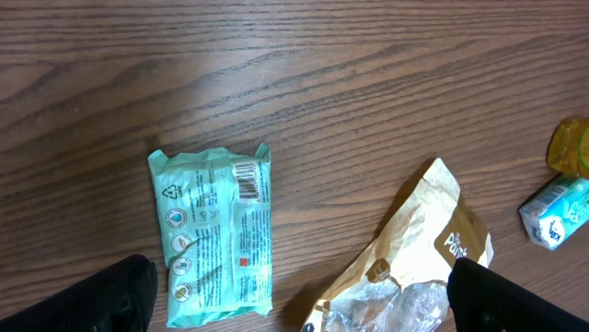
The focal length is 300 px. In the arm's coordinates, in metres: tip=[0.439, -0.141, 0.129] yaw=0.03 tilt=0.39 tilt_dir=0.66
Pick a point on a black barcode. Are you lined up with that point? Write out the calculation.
Black barcode: at (246, 173)
Spot straight below the gripper: (240, 180)
Error right in the image ≈ 0.004 m
Error up in the image ≈ 0.004 m
Image right, in the arm's axes = (cos(yaw), sin(yaw)) = (cos(0.03), sin(0.03)) = (1.000, 0.030)
Image up, in the arm's axes = (-sin(yaw), cos(yaw)) = (-0.030, 1.000)
Move = error right × image right + error up × image up = 0.004 × (1.000, 0.030) + 0.004 × (-0.030, 1.000) = (0.004, 0.004) m
Goal = tip + move = (0.439, -0.141) + (0.004, 0.004) = (0.443, -0.137) m
Length of the move = √(0.004² + 0.004²) = 0.006 m
Lined up (within 0.02 m)? 0.006 < 0.02, so yes
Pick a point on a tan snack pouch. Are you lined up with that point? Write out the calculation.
Tan snack pouch: at (387, 296)
Spot straight below the gripper: (240, 180)
Error right in the image ≈ 0.123 m
Error up in the image ≈ -0.113 m
Image right, in the arm's axes = (cos(yaw), sin(yaw)) = (cos(0.03), sin(0.03)) = (1.000, 0.030)
Image up, in the arm's axes = (-sin(yaw), cos(yaw)) = (-0.030, 1.000)
Move = error right × image right + error up × image up = 0.123 × (1.000, 0.030) + (-0.113) × (-0.030, 1.000) = (0.126, -0.109) m
Goal = tip + move = (0.439, -0.141) + (0.126, -0.109) = (0.565, -0.250) m
Length of the move = √(0.126² + (-0.109)²) = 0.167 m
Lined up (within 0.02 m)? 0.167 ≥ 0.02, so no
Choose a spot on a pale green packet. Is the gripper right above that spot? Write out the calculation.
Pale green packet: at (212, 183)
Spot straight below the gripper: (240, 180)
Error right in the image ≈ -0.018 m
Error up in the image ≈ 0.000 m
Image right, in the arm's axes = (cos(yaw), sin(yaw)) = (cos(0.03), sin(0.03)) = (1.000, 0.030)
Image up, in the arm's axes = (-sin(yaw), cos(yaw)) = (-0.030, 1.000)
Move = error right × image right + error up × image up = -0.018 × (1.000, 0.030) + 0.000 × (-0.030, 1.000) = (-0.018, -0.001) m
Goal = tip + move = (0.439, -0.141) + (-0.018, -0.001) = (0.421, -0.142) m
Length of the move = √((-0.018)² + (-0.001)²) = 0.018 m
Lined up (within 0.02 m)? 0.018 < 0.02, so yes
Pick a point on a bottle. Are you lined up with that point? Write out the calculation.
Bottle: at (569, 144)
Spot straight below the gripper: (240, 180)
Error right in the image ≈ 0.335 m
Error up in the image ≈ 0.010 m
Image right, in the arm's axes = (cos(yaw), sin(yaw)) = (cos(0.03), sin(0.03)) = (1.000, 0.030)
Image up, in the arm's axes = (-sin(yaw), cos(yaw)) = (-0.030, 1.000)
Move = error right × image right + error up × image up = 0.335 × (1.000, 0.030) + 0.010 × (-0.030, 1.000) = (0.335, 0.020) m
Goal = tip + move = (0.439, -0.141) + (0.335, 0.020) = (0.774, -0.121) m
Length of the move = √(0.335² + 0.020²) = 0.336 m
Lined up (within 0.02 m)? 0.336 ≥ 0.02, so no
